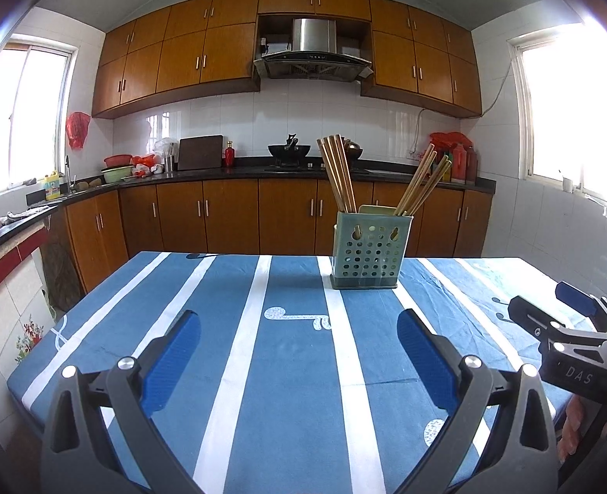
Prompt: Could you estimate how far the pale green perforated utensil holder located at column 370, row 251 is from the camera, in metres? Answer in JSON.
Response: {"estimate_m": 0.41}

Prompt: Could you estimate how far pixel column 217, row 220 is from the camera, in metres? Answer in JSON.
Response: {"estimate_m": 1.56}

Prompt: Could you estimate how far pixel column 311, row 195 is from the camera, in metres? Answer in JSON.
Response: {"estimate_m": 1.54}

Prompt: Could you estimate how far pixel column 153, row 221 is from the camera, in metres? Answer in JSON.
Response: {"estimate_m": 1.53}

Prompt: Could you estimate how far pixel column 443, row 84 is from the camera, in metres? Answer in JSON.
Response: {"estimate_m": 1.43}

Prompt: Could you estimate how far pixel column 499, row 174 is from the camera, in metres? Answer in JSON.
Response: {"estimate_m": 1.46}

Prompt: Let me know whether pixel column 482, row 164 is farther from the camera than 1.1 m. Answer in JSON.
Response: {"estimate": true}

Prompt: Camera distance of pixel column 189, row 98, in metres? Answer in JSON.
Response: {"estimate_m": 1.69}

